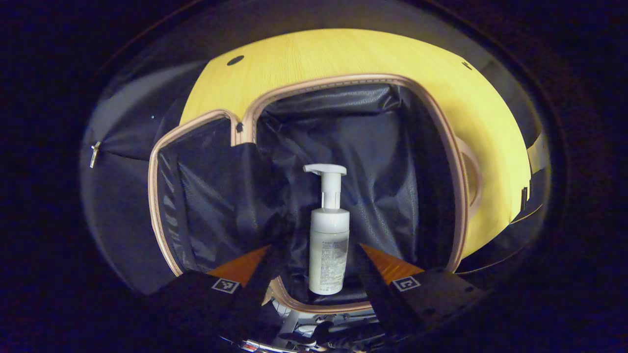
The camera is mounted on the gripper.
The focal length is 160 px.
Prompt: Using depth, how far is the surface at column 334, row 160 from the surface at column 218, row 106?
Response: Somewhere around 28.6 centimetres.

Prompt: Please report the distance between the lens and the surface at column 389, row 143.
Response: It's 20.1 centimetres away.

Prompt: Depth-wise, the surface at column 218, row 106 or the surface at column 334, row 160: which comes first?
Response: It's the surface at column 334, row 160.

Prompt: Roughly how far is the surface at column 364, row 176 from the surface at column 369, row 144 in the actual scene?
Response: Somewhere around 5.0 centimetres.

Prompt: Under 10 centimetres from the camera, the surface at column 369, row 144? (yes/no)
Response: no

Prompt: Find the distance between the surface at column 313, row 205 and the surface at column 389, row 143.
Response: That's roughly 14.2 centimetres.

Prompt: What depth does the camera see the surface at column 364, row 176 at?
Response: Approximately 20.3 centimetres.

